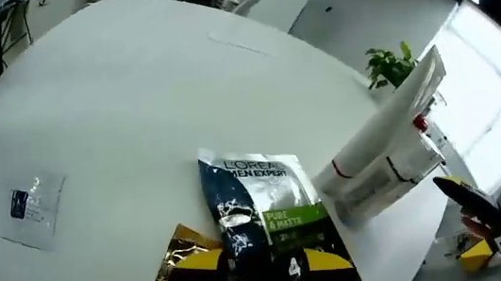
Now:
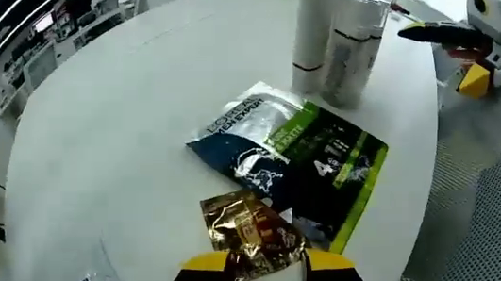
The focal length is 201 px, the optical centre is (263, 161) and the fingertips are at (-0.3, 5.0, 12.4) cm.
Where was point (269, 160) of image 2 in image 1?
[255, 230]
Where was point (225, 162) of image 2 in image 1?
[218, 202]
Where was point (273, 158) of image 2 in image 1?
[260, 230]
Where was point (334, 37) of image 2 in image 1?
[382, 161]
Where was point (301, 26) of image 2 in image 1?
[362, 136]
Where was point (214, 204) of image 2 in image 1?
[188, 235]
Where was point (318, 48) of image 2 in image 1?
[361, 161]
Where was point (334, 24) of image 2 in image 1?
[390, 152]
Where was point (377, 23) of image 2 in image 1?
[424, 171]
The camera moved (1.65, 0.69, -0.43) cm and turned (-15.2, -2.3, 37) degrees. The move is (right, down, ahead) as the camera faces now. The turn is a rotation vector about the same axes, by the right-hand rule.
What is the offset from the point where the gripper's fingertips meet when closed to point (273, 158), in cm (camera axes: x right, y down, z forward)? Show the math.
Same point in image 1: (260, 230)
Lens distortion: too large to triangulate
Depth ≈ 16.1 cm
Right of the camera = (x - centre x) × depth / focal length = (273 - 263) × 16.1 / 201 = 0.8 cm
Down from the camera = (y - centre y) × depth / focal length = (158 - 161) × 16.1 / 201 = -0.2 cm
Offset = (right, down, depth) - fingertips = (0.8, -0.2, 16.1) - (-0.3, 5.0, 12.4) = (1.1, -5.2, 3.7) cm
Would the fingertips close on that exact spot? no
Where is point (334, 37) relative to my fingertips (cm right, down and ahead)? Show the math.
Same point in image 1: (382, 161)
Lens distortion: large, but it has little effect on this depth
Corrected for the turn = (382, 161) rotated by (15.2, 2.3, -37) degrees = (359, 25)
Parallax in x = 359 - 334 = 25 px
Pixels from centre = 359 - 263 = 96 px
Depth = (focal length × move right - pixels from centre × move ahead) / parallax = (201 × 1.65 - 96 × (-0.43)) / 25 = (331.65 - (-41.28)) / 25 = 372.93 / 25 = 14.9 cm
Right of the camera ≈ 6.5 cm
Down from the camera ≈ -11.4 cm
Offset = (right, down, depth) - fingertips = (6.5, -11.4, 14.9) - (-0.3, 5.0, 12.4) = (6.8, -16.4, 2.5) cm
Would the fingertips close on that exact spot? no
